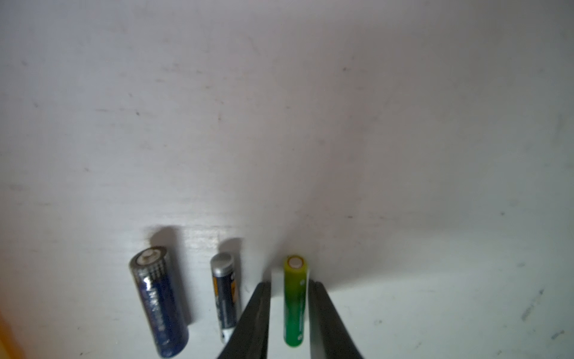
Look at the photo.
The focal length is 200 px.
Sideways adjustment for the blue battery at [150, 266]? Give it in inches. Roughly is fine. Return JSON. Count left as positive.
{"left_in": 2}
Up or down, going by the wrist camera, to point the end effector at the green battery at [296, 264]? Return JSON.
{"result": "up"}
Report the blue battery at [150, 266]'s offset above or below the gripper's aim line in the tool frame. Give it in inches. Roughly is fine. Return JSON. Positive means down.
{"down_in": -1}
